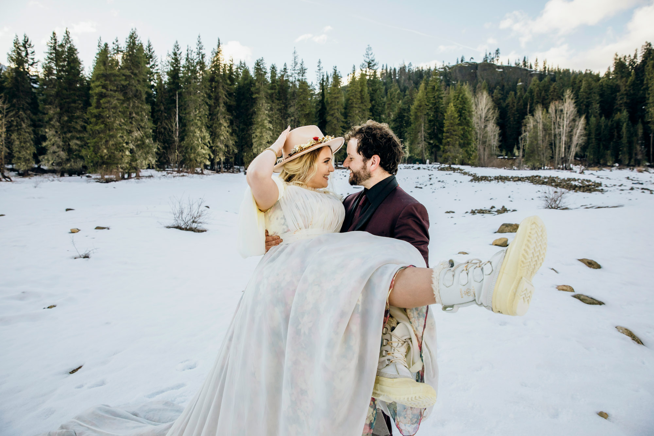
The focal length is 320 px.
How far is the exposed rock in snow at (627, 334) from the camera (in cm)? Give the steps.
Edges: (616, 326), (643, 343)
Physical size ≈ 41.3 cm
Size in pixels = sqrt((643 - 616)^2 + (343 - 326)^2) = 32 px
Depth = focal length * physical size / size in pixels = 320 * 41.3 / 32 = 413.0 cm
